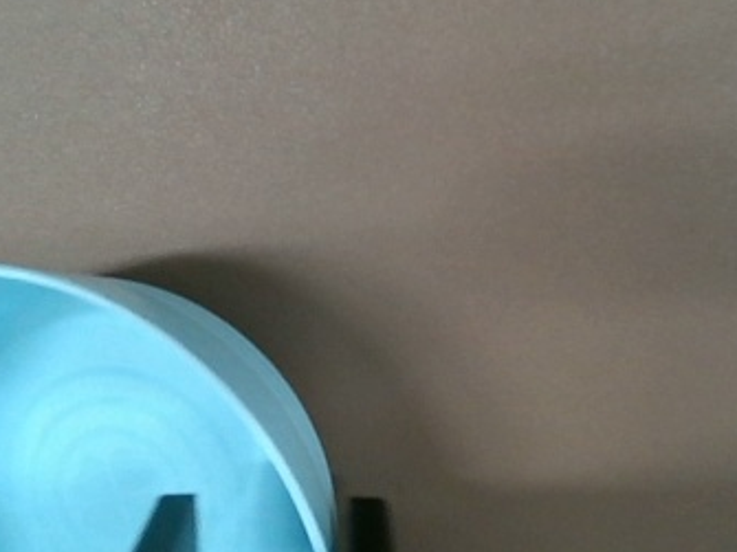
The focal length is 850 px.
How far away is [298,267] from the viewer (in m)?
0.17

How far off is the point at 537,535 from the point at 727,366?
0.161 ft

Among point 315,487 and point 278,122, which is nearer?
point 315,487

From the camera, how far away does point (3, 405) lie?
0.610ft

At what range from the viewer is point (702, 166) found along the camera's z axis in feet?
0.50

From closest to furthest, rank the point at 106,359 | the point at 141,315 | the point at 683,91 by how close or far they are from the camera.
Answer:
the point at 141,315
the point at 683,91
the point at 106,359

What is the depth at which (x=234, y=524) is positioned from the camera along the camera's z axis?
181 mm

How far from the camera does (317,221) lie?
0.17 m

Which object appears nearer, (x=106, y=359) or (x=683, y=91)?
(x=683, y=91)

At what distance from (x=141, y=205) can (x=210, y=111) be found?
25mm

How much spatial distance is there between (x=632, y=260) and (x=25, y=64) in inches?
5.03

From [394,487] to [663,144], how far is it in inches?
3.33

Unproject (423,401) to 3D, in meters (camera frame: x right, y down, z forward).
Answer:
(0.011, 0.025, 0.171)

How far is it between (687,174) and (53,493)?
0.15 metres

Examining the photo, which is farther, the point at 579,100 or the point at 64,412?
the point at 64,412

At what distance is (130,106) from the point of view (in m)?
0.17

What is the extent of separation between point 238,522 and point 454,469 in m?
0.05

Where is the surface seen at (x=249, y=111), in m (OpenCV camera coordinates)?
(-0.024, -0.033, 0.166)

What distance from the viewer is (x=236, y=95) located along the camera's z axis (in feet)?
0.55

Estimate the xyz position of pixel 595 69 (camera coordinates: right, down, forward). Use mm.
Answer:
(41, -37, 153)

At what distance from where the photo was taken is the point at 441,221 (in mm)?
164

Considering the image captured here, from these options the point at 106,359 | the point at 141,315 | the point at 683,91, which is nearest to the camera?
the point at 141,315

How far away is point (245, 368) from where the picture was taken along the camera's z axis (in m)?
0.15
